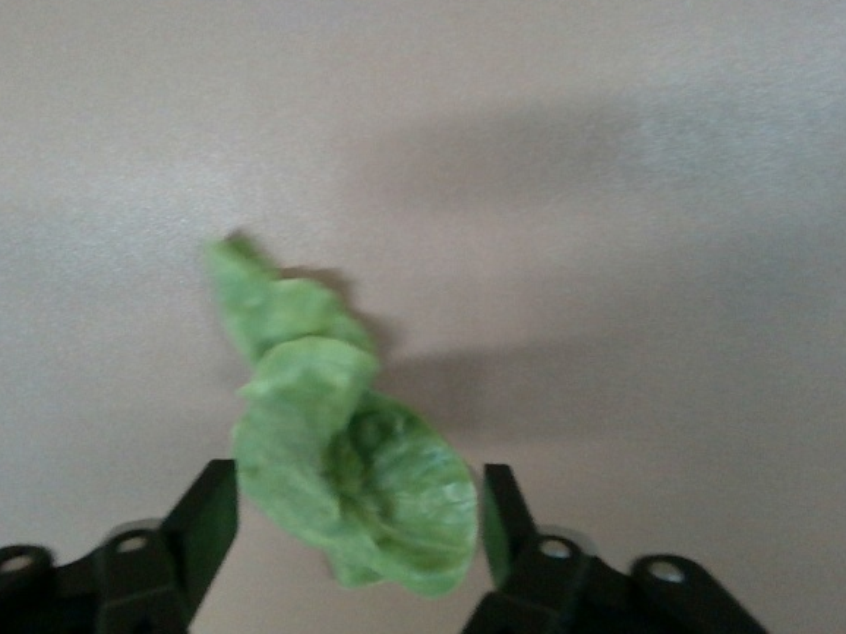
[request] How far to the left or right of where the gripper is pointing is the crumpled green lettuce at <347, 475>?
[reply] left: 0.5 centimetres
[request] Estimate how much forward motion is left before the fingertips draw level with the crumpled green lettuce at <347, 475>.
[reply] approximately 2.1 centimetres
